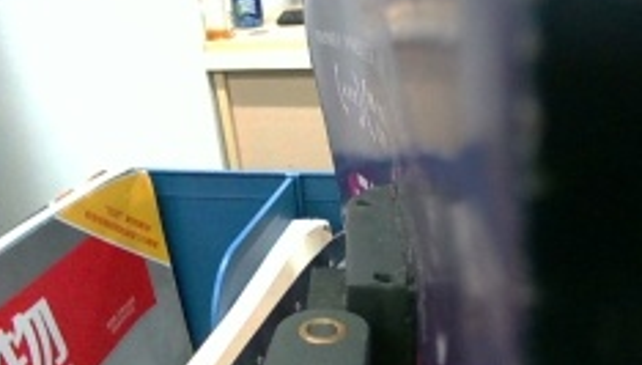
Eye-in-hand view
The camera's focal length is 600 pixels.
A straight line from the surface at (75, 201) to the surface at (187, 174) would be 5.0 centimeters long.
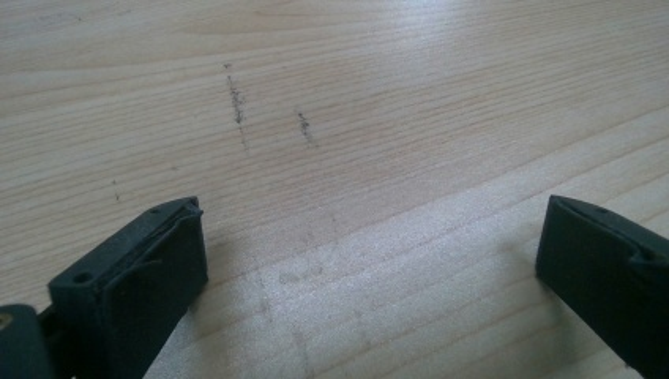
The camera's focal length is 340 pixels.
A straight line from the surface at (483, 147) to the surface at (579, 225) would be 4.8 centimeters long.
